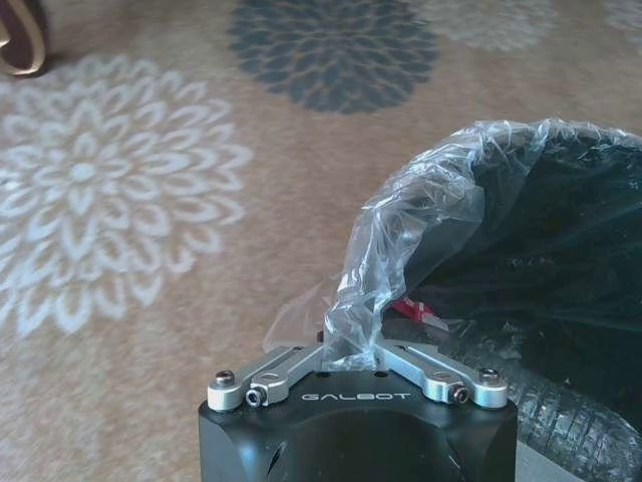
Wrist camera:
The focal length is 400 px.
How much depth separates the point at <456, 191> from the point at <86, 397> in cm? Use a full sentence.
The depth of the point at <86, 397> exceeds that of the point at <456, 191> by 25.0 cm.

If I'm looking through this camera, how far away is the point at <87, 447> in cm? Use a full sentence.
The point at <87, 447> sits 40.1 cm from the camera.

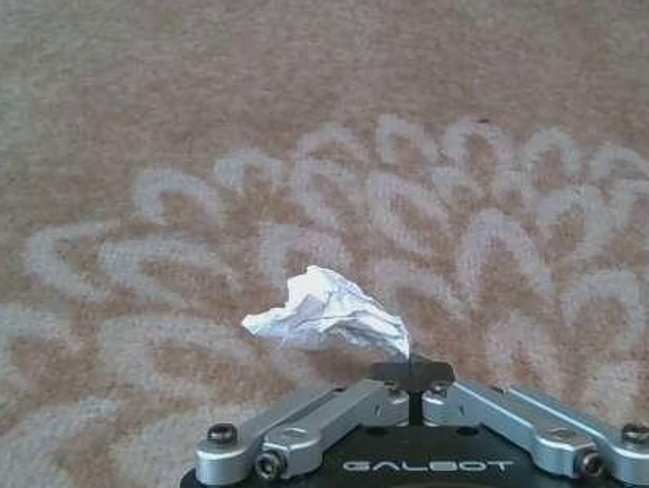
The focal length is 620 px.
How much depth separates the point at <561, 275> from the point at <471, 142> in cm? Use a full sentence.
The depth of the point at <471, 142> exceeds that of the point at <561, 275> by 7.6 cm.

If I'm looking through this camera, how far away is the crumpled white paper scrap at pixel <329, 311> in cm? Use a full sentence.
The crumpled white paper scrap at pixel <329, 311> sits 21.6 cm from the camera.

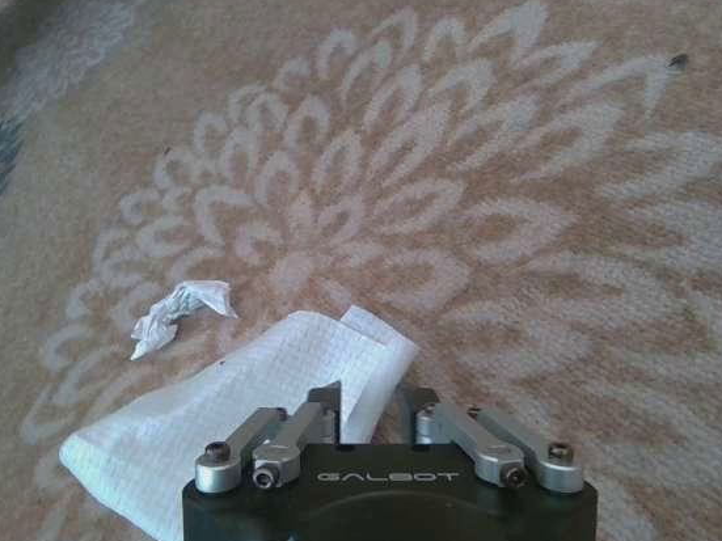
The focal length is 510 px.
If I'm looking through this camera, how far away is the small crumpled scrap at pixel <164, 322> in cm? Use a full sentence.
The small crumpled scrap at pixel <164, 322> sits 32.3 cm from the camera.

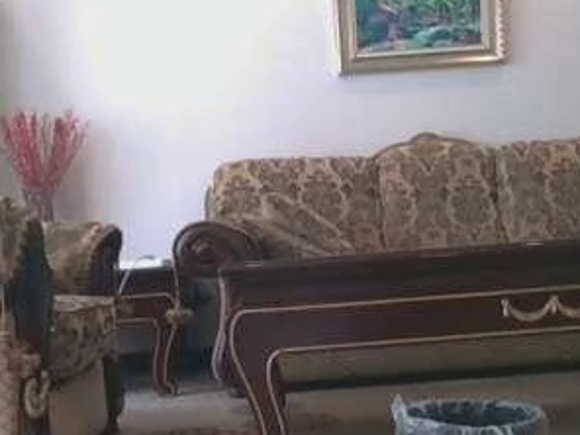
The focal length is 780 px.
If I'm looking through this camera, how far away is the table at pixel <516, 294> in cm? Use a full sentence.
The table at pixel <516, 294> sits 171.0 cm from the camera.

